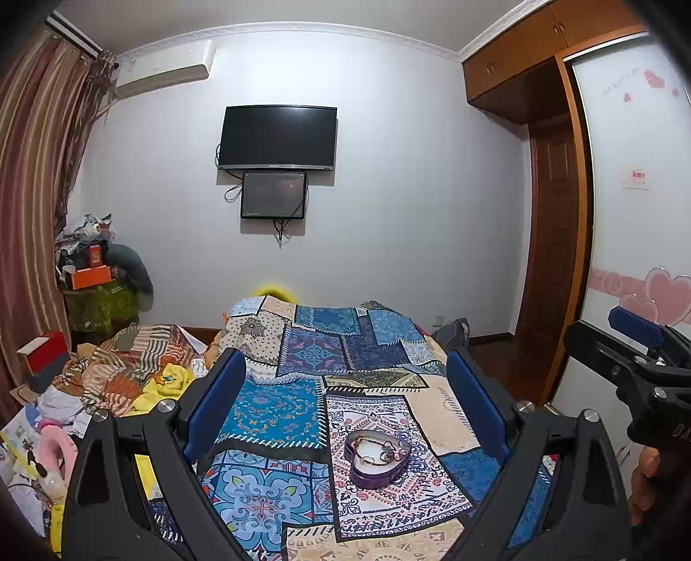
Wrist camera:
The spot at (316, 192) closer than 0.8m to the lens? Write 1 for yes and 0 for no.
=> 0
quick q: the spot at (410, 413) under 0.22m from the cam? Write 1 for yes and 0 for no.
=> 0
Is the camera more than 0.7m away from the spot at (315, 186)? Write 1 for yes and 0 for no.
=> 1
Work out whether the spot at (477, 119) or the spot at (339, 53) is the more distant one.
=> The spot at (477, 119)
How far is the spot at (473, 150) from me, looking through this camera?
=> Roughly 1.74m
